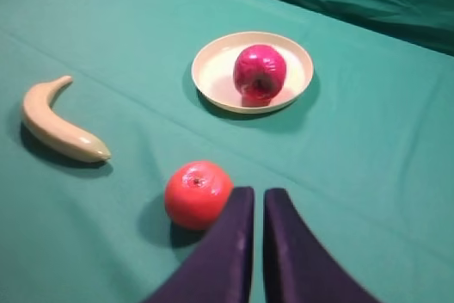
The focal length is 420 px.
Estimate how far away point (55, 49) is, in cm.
72.0
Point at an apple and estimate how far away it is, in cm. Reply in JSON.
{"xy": [258, 73], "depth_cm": 56.9}
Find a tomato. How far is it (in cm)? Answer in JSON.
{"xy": [198, 194], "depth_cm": 43.5}
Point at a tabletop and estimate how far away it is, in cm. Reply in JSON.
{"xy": [411, 184], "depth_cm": 51.0}
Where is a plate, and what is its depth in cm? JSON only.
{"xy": [212, 63], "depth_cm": 67.5}
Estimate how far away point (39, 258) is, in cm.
45.0
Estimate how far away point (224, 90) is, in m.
0.628
